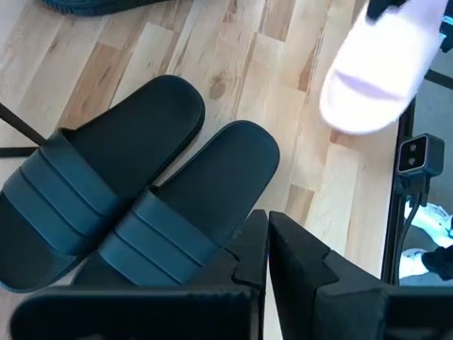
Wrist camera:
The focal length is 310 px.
(1) Can you see if the strap seen at (158,248) is left of the fingertips? Write 1 for yes and 0 for no.
Solution: 1
(2) Which direction and how far sideways to align the fingertips with the black slide seen at (74,188)? I need it in millimeters. Reply in plain English.
Solution: Approximately 155 mm left.
(3) Gripper vs the strap seen at (158,248) in the camera picture: move up or move down to point straight at it? Reply in plain English.
Solution: It has to go down to point at the strap seen at (158,248).
(4) What distance is the textured footbed seen at (130,142) from the robot's fingertips? I need it in millimeters. Reply in plain English.
Solution: approx 237 mm
(5) How much further along its pointing direction must the tool tip go to reach the level of the black slide seen at (74,188)? I need it in millimeters. Reply in plain English.
Solution: Still 141 mm.
